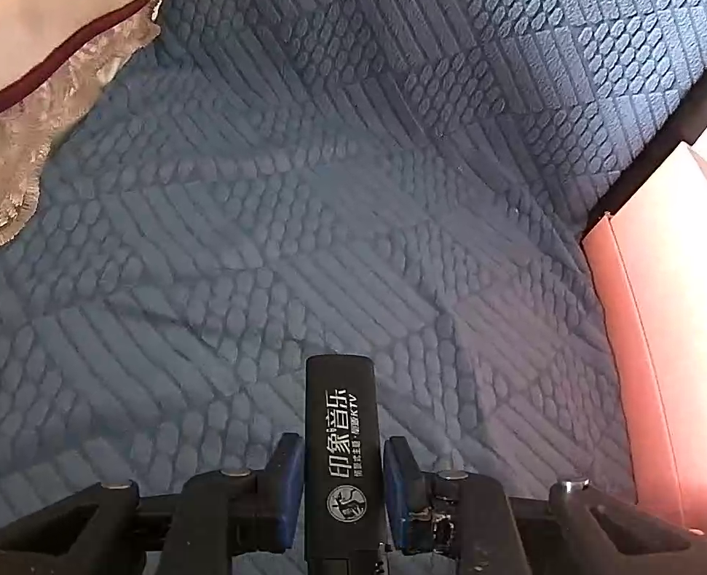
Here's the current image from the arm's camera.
I need to know which is nearer the camera, the spot at pixel (x=629, y=222) or the black lighter at (x=344, y=469).
Answer: The black lighter at (x=344, y=469)
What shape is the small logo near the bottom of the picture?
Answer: The logo is round.
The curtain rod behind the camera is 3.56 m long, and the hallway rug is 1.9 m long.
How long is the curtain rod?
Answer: The curtain rod is 3.56 m long.
Is it the spot at pixel (x=43, y=423) or the spot at pixel (x=554, y=114) that's farther from the camera?
Answer: The spot at pixel (x=554, y=114)
The blue quilted seat at (x=274, y=214) or the spot at pixel (x=559, y=320), farther from camera?
Answer: The spot at pixel (x=559, y=320)
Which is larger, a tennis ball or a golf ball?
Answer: A tennis ball is larger than a golf ball.
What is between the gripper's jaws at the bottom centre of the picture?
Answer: A slim black object, probably a lighter
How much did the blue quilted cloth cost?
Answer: I can't tell its price from the photo.
